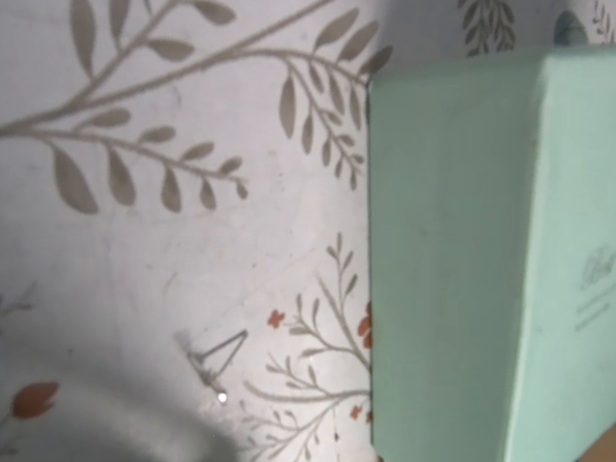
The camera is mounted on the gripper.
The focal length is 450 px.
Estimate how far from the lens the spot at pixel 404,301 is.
105 mm
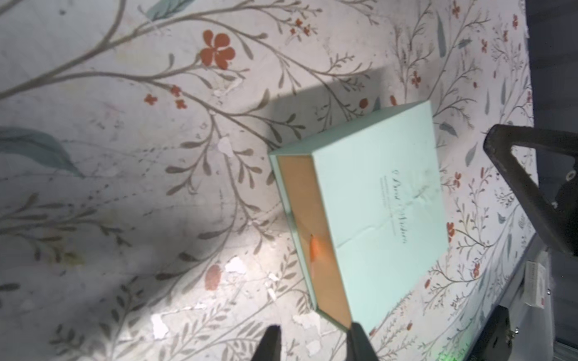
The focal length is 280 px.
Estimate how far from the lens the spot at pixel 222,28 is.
125 mm
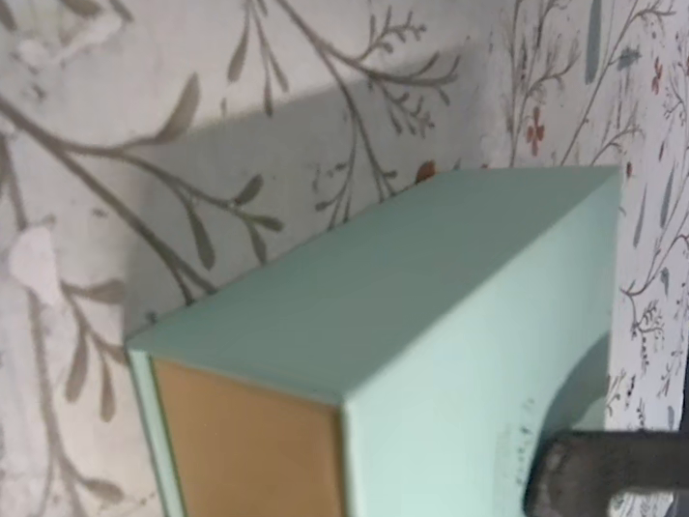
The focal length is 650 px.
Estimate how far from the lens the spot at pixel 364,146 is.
129 mm
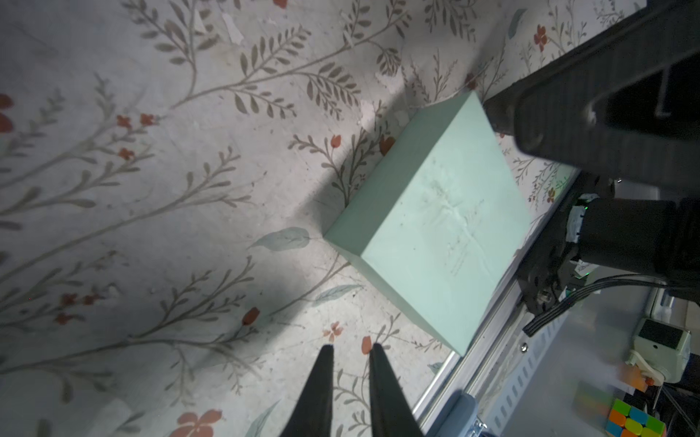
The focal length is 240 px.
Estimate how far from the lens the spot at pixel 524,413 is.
256 mm
